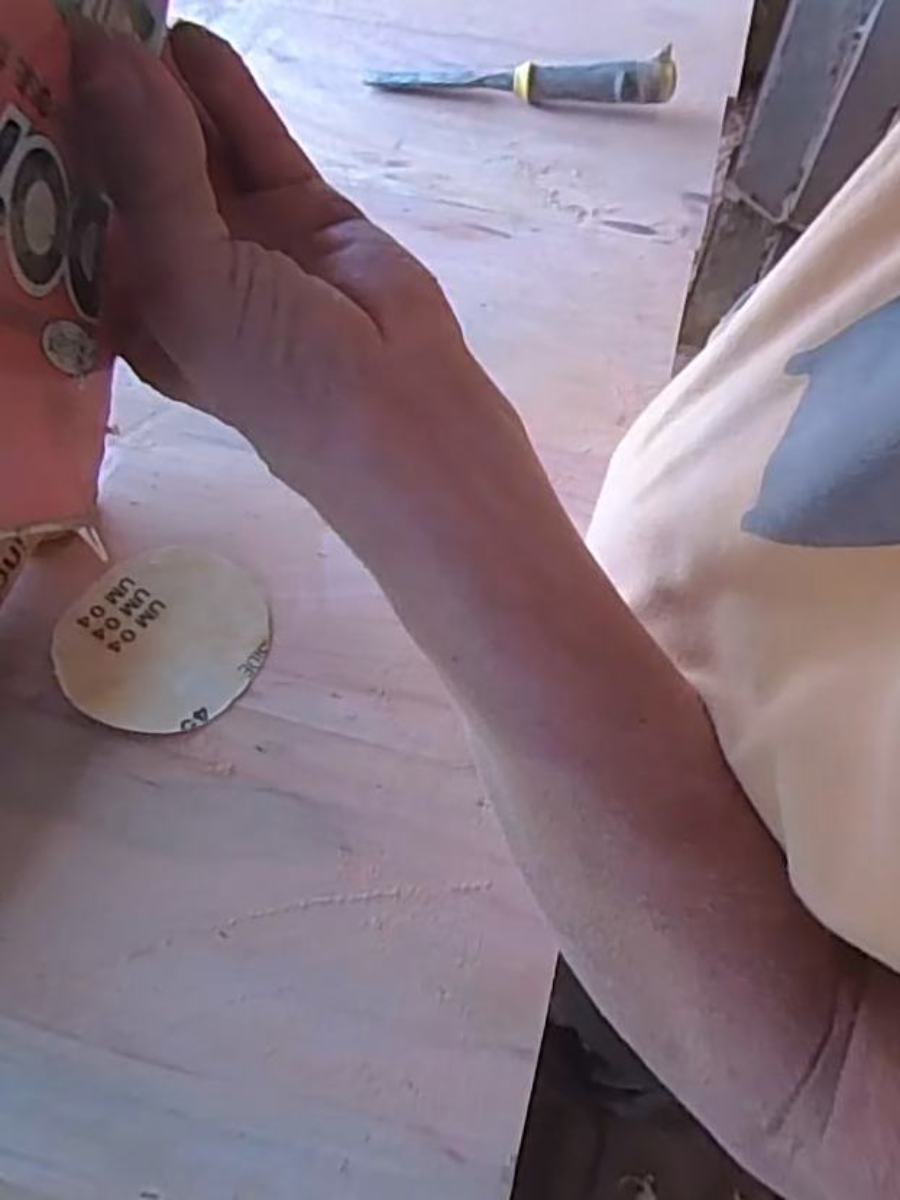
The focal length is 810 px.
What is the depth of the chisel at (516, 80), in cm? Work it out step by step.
Endpoints: (367, 86), (674, 58)
True size ≈ 25.2 cm
Size in the image = sqrt((674 - 367)^2 + (86 - 58)^2) = 308 px
Depth = focal length * true size / size in the image = 810 * 25.2 / 308 = 66.3 cm
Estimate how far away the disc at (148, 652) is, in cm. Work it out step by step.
Endpoints: (51, 643), (271, 643)
True size ≈ 11.7 cm
Size in the image = 271 - 51 = 220 px
Depth = focal length * true size / size in the image = 810 * 11.7 / 220 = 43.1 cm
